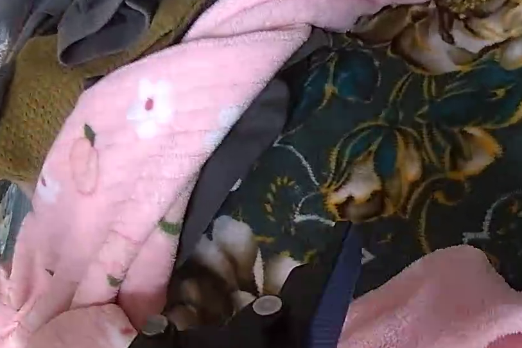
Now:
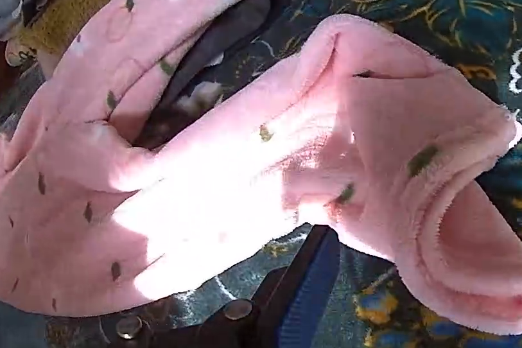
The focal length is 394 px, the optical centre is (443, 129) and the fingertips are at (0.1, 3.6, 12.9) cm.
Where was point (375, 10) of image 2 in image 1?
[456, 96]
